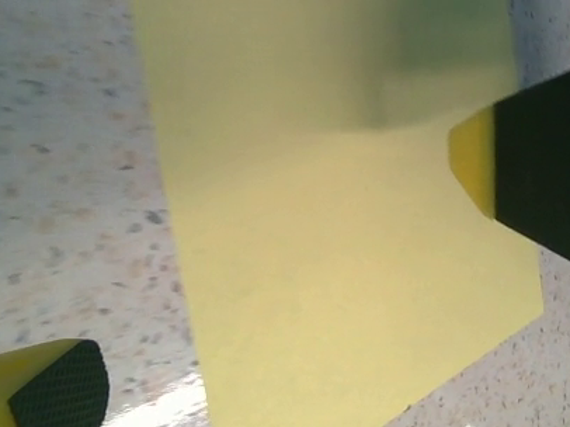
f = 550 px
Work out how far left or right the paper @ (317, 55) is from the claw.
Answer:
0.5 inches left
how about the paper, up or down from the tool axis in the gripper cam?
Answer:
Up
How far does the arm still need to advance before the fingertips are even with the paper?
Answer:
Approx. 4.8 inches
